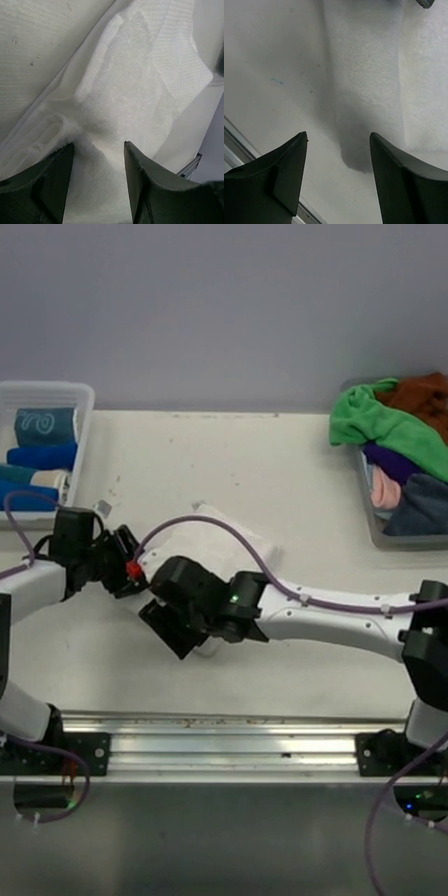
Should the end effector go left or right so it's aligned with the white towel located at 133,84?
=> Right
How far forward along the gripper's axis does the white towel located at 133,84 sit relative to the gripper's fingertips?
=> 7.1 cm
